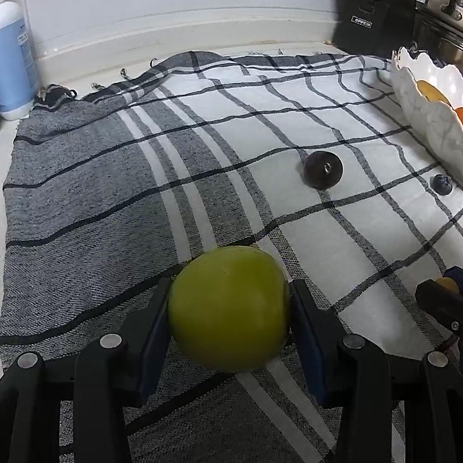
the small dark fruit near (x=324, y=168) vs the black knife block farther - The black knife block.
the smooth round green apple width - 0.040 metres.
farther from viewpoint the checked cloth vs the smooth round green apple - The checked cloth.
real distance the small dark fruit near (x=324, y=168) to the black knife block near (x=379, y=30) - 0.382 metres.
